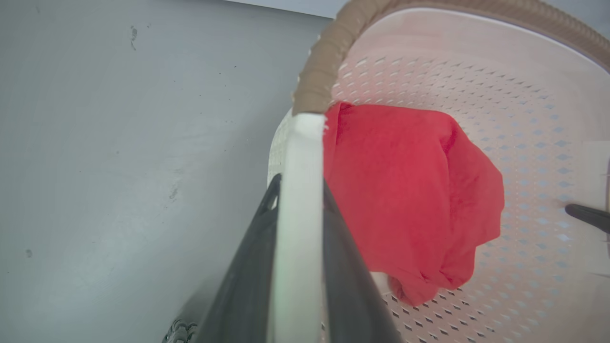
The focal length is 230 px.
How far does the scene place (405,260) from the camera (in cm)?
19.8
